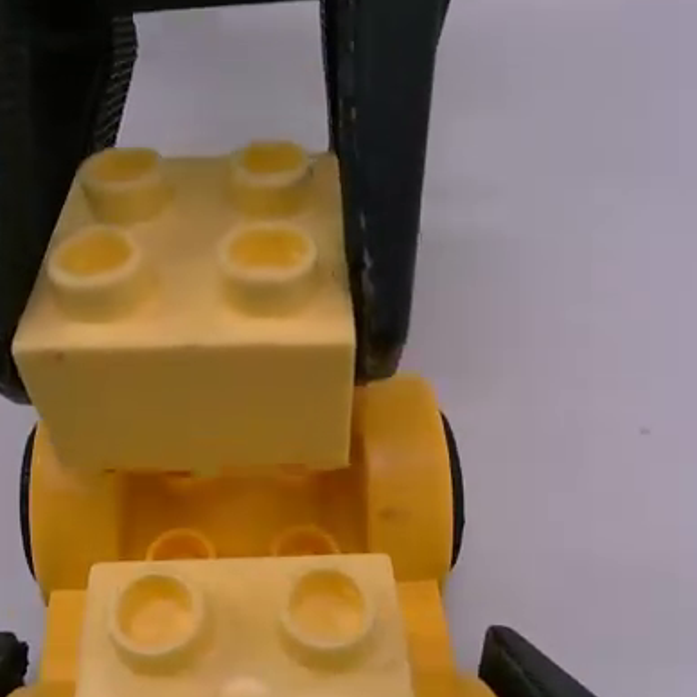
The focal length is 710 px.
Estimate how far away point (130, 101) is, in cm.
22.4
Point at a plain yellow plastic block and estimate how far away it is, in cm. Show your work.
Location: (185, 338)
Edge pixels: (22, 318), (351, 302)
Size in pixels = sqrt((351 - 22)^2 + (318 - 302)^2) = 329 px
True size: about 3.3 cm
Distance = focal length * true size / size in pixels = 710 * 3.3 / 329 = 7.1 cm
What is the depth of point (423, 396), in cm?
9.6
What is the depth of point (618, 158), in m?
0.198
